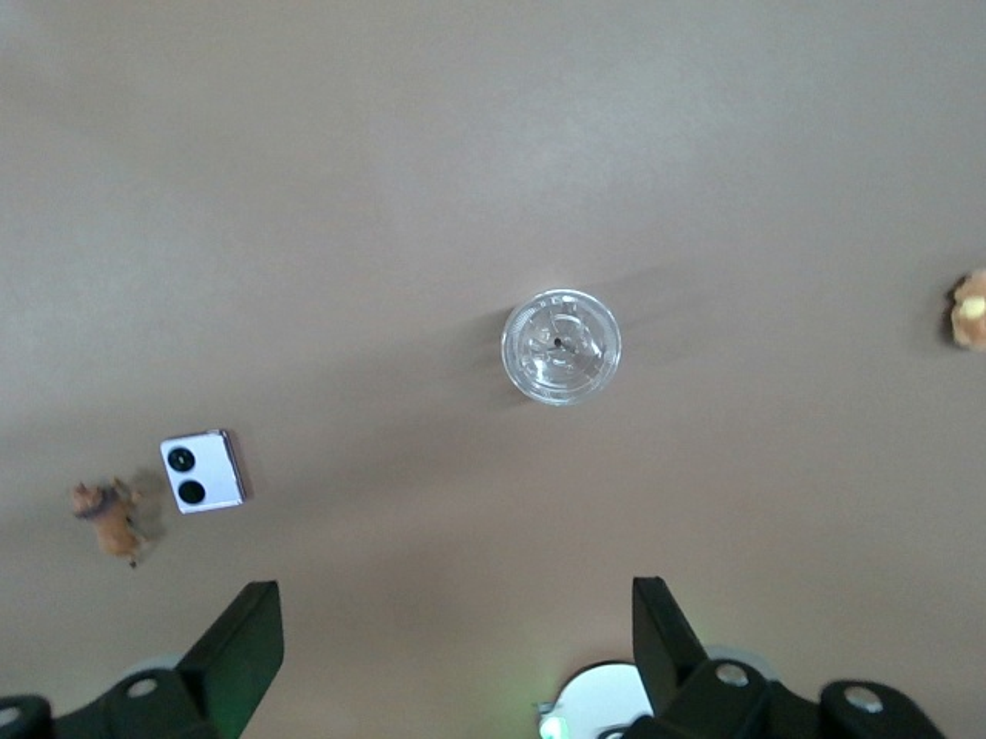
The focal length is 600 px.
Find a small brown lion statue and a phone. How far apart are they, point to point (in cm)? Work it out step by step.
Small brown lion statue: pixel (103, 507), depth ≈ 65.4 cm
Phone: pixel (201, 461), depth ≈ 65.6 cm
Difference in the image plane ≈ 11.9 cm
Depth difference = 65.6 − 65.4 = 0.2 cm
Total distance = √(difference in the image plane² + depth difference²) = √(11.9² + 0.2²) = 11.9 cm
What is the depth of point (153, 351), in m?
0.646
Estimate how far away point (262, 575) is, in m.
0.706
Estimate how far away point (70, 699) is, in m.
0.754
